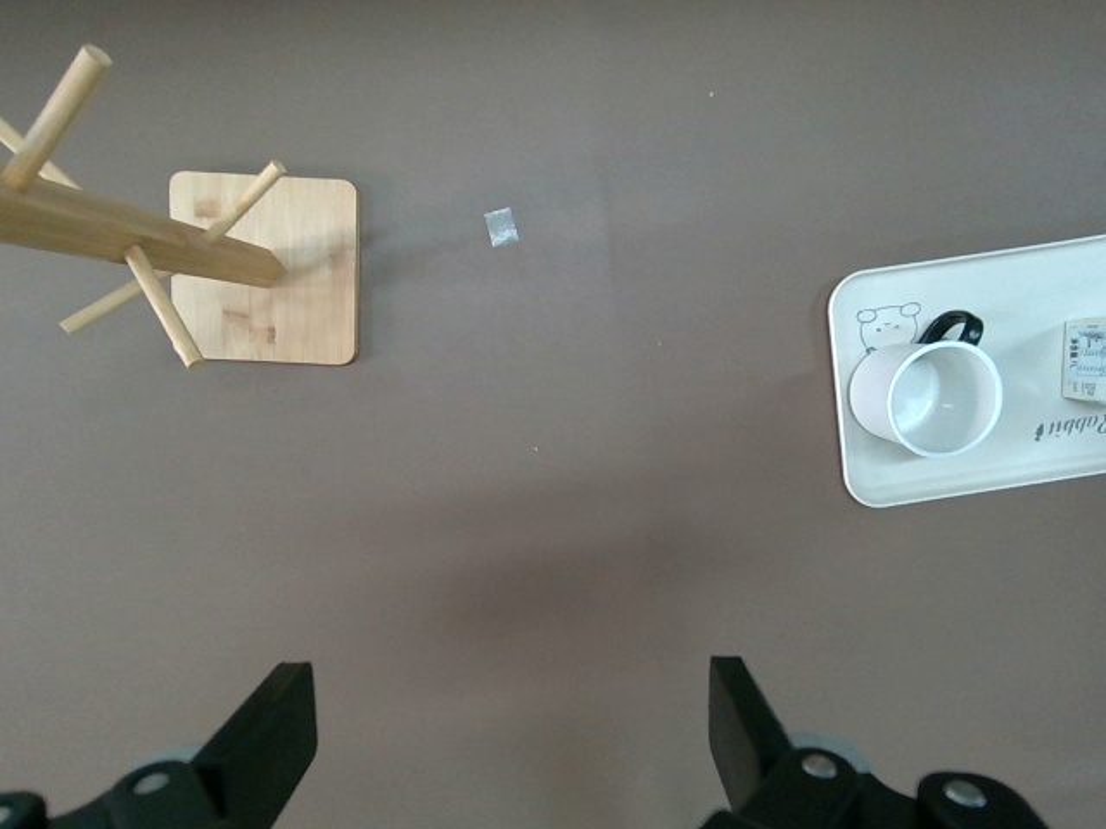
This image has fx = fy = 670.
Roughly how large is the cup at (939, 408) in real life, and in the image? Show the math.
Actual size ≈ 10.1 cm
Opposite edges: (904, 344), (964, 452)
Size in the image = √((964 - 904)² + (452 - 344)²) = 124 px
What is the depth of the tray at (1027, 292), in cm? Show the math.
Actual size ≈ 21.9 cm
Opposite edges: (960, 258), (994, 488)
Size in the image = √((994 - 960)² + (488 - 258)²) = 232 px
Depth = focal length · actual size / size in the image = 670 · 21.9 / 232 = 63.2 cm
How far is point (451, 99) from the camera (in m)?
0.576
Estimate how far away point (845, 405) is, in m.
0.617
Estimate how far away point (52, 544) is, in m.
0.617
